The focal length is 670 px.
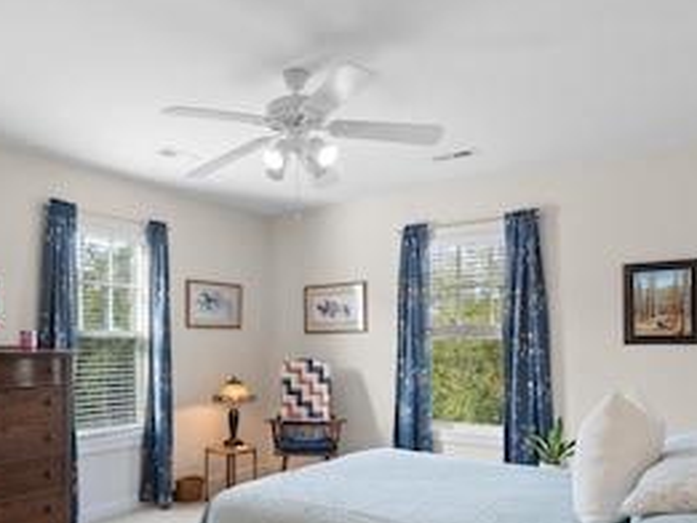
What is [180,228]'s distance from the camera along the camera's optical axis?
17.5 ft

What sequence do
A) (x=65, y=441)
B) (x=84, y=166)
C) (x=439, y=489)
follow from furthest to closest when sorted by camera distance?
1. (x=84, y=166)
2. (x=65, y=441)
3. (x=439, y=489)

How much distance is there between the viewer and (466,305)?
5295 millimetres

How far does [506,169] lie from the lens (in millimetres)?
4986

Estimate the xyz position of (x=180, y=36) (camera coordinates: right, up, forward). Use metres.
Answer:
(-0.70, 0.88, 2.75)

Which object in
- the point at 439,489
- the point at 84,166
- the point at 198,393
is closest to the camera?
the point at 439,489

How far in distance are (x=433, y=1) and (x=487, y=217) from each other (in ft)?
9.03

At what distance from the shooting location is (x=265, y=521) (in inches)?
92.9

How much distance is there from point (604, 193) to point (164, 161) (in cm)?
292

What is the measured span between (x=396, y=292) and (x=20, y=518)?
328cm

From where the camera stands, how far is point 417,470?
10.2 feet

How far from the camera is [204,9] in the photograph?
101 inches

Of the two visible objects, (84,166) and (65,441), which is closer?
(65,441)

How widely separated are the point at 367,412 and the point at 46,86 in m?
3.57

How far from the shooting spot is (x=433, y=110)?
12.2 ft

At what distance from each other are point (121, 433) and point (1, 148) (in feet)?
7.03

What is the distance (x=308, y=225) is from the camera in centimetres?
610

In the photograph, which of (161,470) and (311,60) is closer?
(311,60)

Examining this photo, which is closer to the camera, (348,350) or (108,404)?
(108,404)

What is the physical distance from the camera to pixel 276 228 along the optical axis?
20.6 ft

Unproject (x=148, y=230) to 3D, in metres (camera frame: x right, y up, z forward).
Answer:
(-1.56, 0.21, 5.02)

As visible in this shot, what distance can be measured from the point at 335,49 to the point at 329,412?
11.0ft

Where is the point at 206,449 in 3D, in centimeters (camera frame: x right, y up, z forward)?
(-117, -155, 517)
